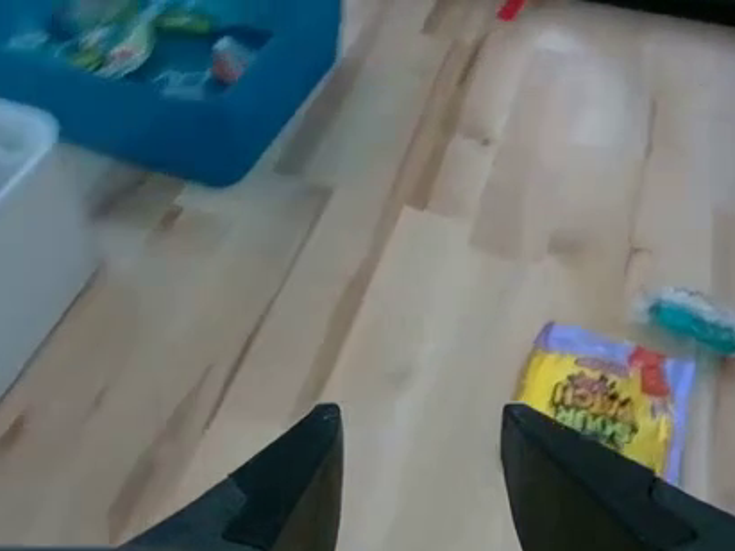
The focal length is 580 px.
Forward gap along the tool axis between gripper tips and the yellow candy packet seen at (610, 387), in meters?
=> roughly 0.147 meters
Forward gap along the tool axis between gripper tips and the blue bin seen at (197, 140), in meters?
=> roughly 0.241 meters
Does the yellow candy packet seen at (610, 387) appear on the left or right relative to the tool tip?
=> right
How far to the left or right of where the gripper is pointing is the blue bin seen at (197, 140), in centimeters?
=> 10.8 centimeters left
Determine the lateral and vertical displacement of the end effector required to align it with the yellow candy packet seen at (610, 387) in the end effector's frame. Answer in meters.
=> 0.100 meters right and 0.063 meters down
